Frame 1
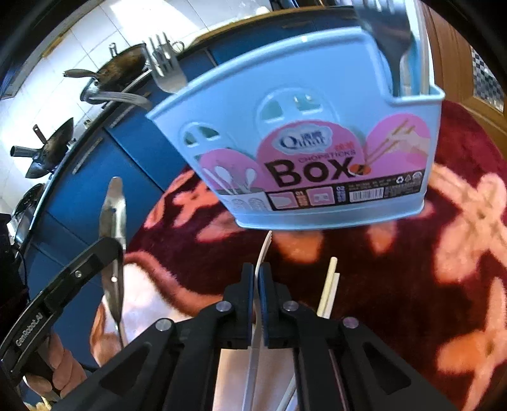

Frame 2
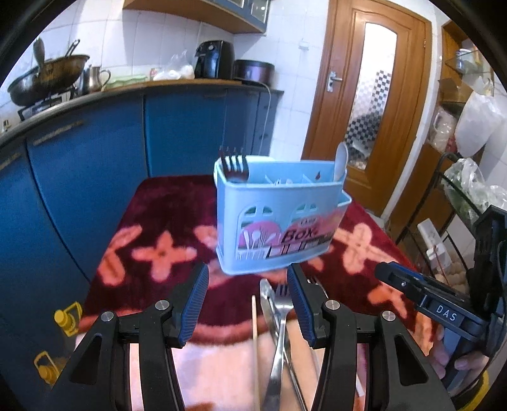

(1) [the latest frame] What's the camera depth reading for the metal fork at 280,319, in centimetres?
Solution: 20
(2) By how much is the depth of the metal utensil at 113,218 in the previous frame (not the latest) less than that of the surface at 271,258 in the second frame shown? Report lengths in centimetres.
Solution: 15
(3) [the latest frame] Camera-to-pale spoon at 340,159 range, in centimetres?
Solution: 26
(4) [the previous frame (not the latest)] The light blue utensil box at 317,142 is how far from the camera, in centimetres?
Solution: 9
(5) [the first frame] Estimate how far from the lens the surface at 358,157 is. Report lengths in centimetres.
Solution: 10
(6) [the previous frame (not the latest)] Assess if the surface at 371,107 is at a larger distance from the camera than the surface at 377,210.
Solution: no
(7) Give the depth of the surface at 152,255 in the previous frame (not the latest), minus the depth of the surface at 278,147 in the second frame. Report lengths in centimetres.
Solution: -141
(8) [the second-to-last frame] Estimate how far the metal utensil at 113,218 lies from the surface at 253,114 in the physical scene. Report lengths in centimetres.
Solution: 12
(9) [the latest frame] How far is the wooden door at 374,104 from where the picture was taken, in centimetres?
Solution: 107
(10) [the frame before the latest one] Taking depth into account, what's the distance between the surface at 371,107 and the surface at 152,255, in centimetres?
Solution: 26
